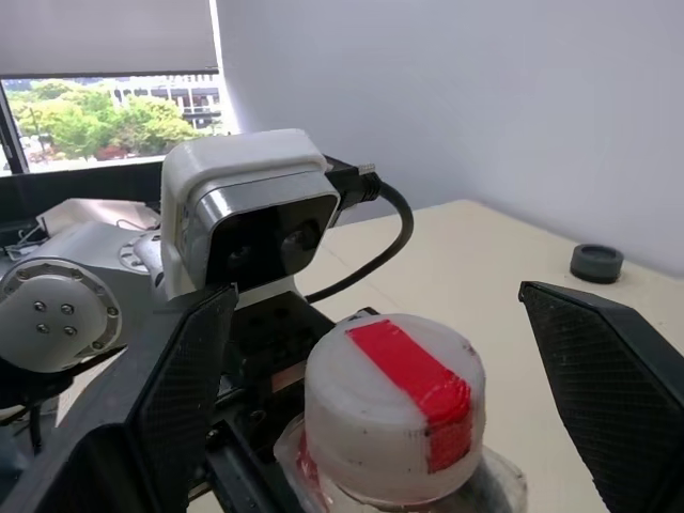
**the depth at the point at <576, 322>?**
8.1 centimeters, roughly.

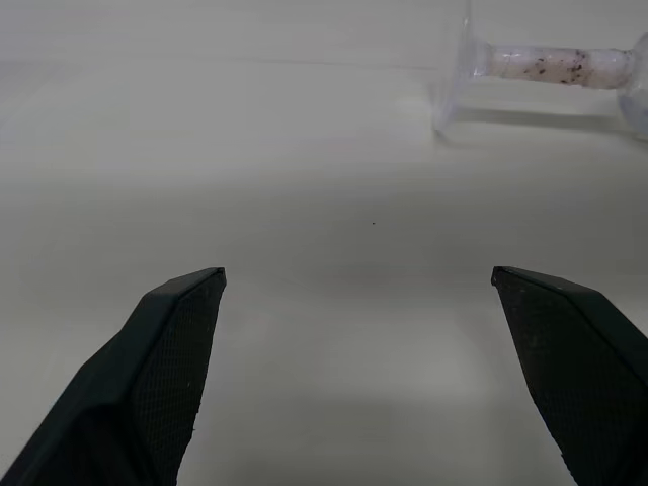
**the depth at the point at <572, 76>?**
18.1 centimeters, roughly.

